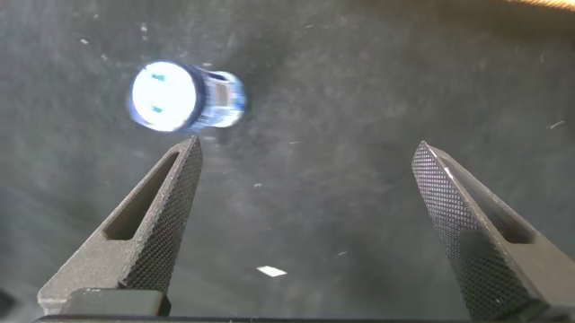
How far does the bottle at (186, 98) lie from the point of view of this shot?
0.189 metres

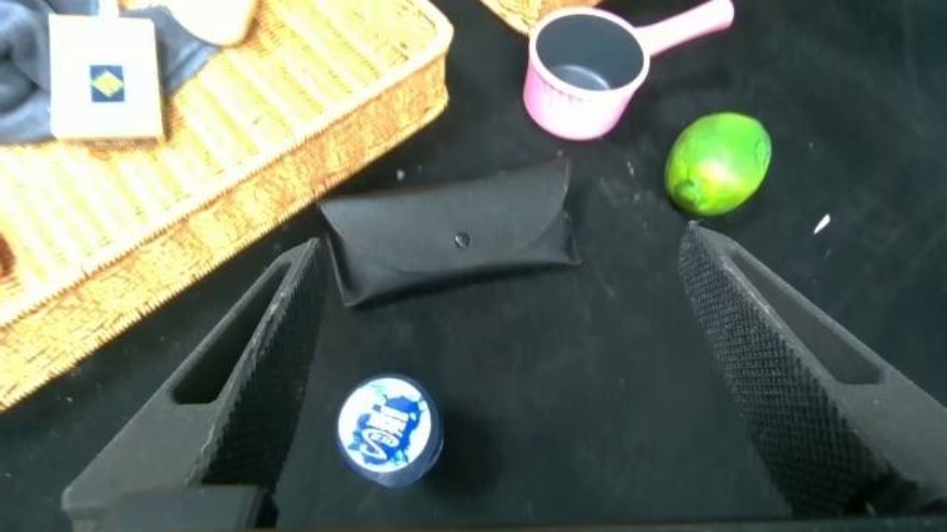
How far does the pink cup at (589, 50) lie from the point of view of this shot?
0.383 metres

